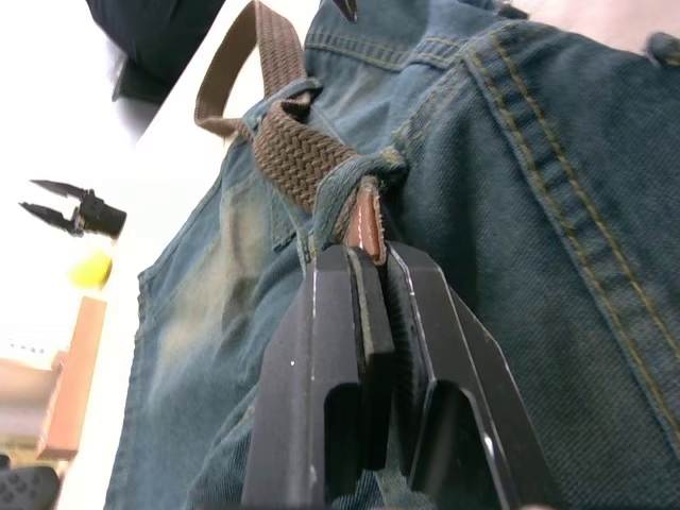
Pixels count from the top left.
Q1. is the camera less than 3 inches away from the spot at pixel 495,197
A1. nope

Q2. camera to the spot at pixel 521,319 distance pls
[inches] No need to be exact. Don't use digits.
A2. four inches

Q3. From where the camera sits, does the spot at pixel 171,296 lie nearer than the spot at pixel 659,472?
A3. nope

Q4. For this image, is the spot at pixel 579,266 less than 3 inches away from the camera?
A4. nope

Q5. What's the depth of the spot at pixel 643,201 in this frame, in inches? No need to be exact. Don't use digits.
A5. four inches

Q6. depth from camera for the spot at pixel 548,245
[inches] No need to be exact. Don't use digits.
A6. four inches

